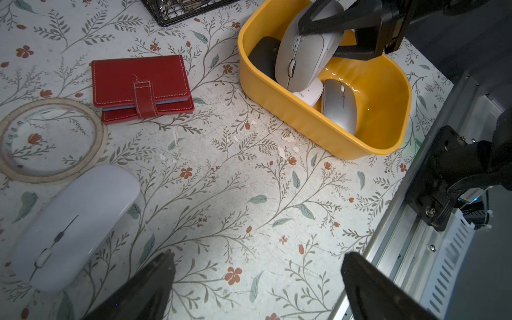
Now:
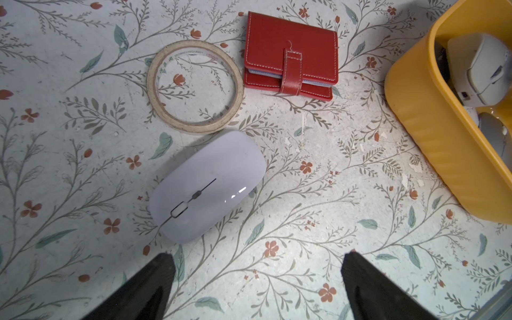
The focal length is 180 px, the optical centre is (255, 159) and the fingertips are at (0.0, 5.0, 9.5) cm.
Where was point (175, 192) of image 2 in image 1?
[35, 243]
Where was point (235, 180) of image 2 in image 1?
[100, 209]
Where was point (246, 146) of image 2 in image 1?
[110, 175]
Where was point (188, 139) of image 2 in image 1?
[55, 189]
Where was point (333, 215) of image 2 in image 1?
[222, 205]
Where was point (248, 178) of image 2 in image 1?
[116, 202]
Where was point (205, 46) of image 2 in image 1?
[54, 102]
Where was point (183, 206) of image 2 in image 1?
[46, 253]
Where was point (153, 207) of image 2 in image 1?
[15, 266]
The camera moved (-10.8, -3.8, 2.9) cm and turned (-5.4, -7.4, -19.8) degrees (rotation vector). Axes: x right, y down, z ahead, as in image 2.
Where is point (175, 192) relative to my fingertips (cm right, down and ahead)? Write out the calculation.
Match in image 1: (35, 243)
Lens distortion: small
Corrected for the turn = (35, 243) rotated by (5.4, 7.4, 19.8) degrees = (78, 151)
Shift in x = 78 - 175 = -97 px
Pixels from centre = 78 - 255 = -177 px
Depth = (focal length * move right - pixels from centre * move ahead) / shift = (180 * (-10.8) - (-177) * 2.9) / (-97) = (-1944 - (-513.3)) / (-97) = -1430.7 / (-97) = 14.7 cm
Right of the camera ~ -6.6 cm
Down from the camera ~ 2.5 cm
Offset = (right, down, depth) - fingertips = (-6.6, 2.5, 14.7) - (0.0, 5.0, 9.5) = (-6.6, -2.5, 5.2) cm
If I closed now, would that point be between the fingertips? no
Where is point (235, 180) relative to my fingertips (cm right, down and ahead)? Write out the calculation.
Match in image 1: (100, 209)
Lens distortion: small
Corrected for the turn = (100, 209) rotated by (5.4, 7.4, 19.8) degrees = (133, 142)
Shift in x = 133 - 235 = -102 px
Pixels from centre = 133 - 255 = -122 px
Depth = (focal length * move right - pixels from centre * move ahead) / shift = (180 * (-10.8) - (-122) * 2.9) / (-102) = (-1944 - (-353.8)) / (-102) = -1590.2 / (-102) = 15.6 cm
Right of the camera = (x - centre x) * depth / focal length = (235 - 255) * 15.6 / 180 = -1.7 cm
Down from the camera = (y - centre y) * depth / focal length = (180 - 159) * 15.6 / 180 = 1.8 cm
Offset = (right, down, depth) - fingertips = (-1.7, 1.8, 15.6) - (0.0, 5.0, 9.5) = (-1.7, -3.2, 6.1) cm
If I closed now, would that point be between the fingertips? no
